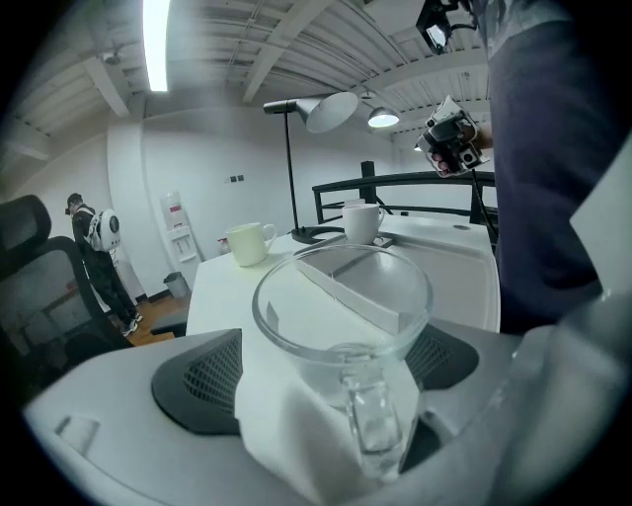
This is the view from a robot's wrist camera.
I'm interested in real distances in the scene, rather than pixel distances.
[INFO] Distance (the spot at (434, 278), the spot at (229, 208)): 8.4 ft
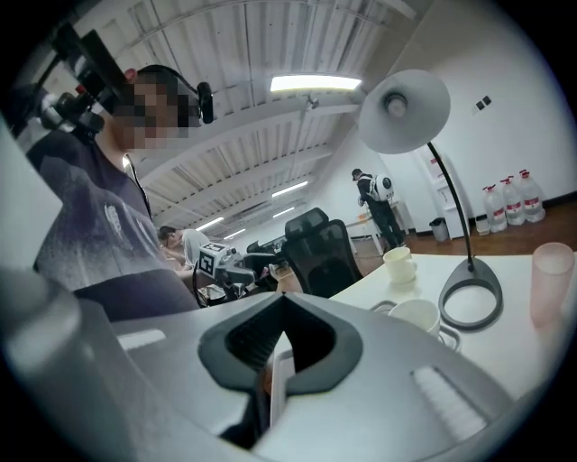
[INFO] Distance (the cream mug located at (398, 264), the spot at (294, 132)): 9.7 ft
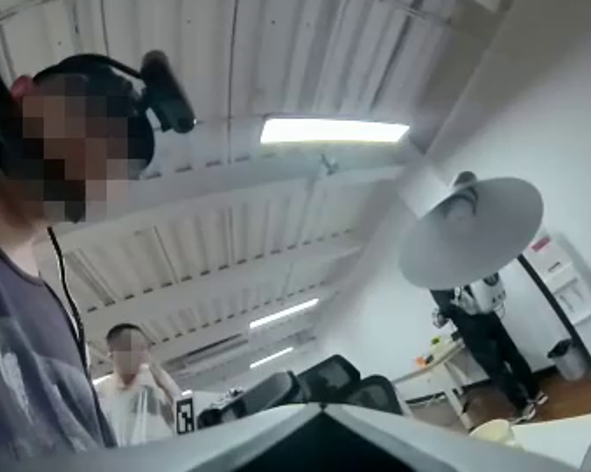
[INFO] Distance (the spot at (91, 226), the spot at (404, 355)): 13.2 ft
